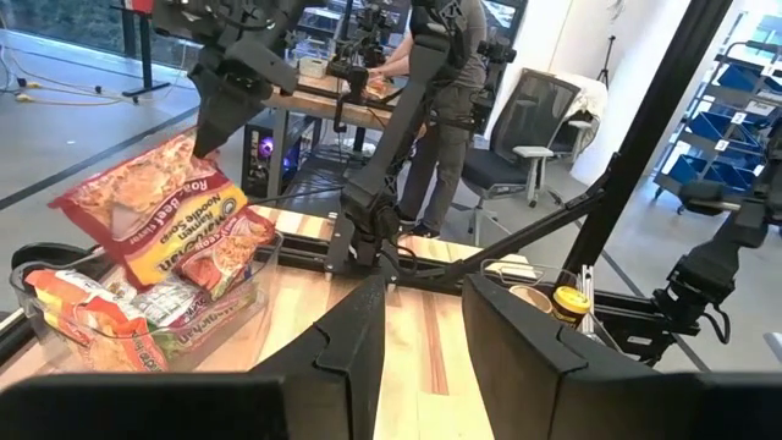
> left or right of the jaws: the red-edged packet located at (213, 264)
left
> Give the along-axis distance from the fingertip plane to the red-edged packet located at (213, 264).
314 mm
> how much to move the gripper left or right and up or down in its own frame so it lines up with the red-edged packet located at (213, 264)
left 219 mm / down 143 mm
